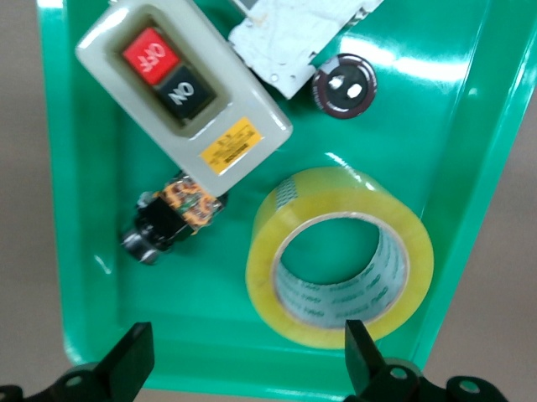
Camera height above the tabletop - 216 millimetres.
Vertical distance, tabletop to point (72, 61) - 29 millimetres.
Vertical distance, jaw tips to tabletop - 82 millimetres.
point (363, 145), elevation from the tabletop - 0 millimetres.
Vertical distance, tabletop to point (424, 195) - 0 millimetres.
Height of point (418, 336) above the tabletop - 27 millimetres.
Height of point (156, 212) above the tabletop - 29 millimetres.
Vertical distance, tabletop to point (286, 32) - 36 millimetres.
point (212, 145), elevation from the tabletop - 52 millimetres.
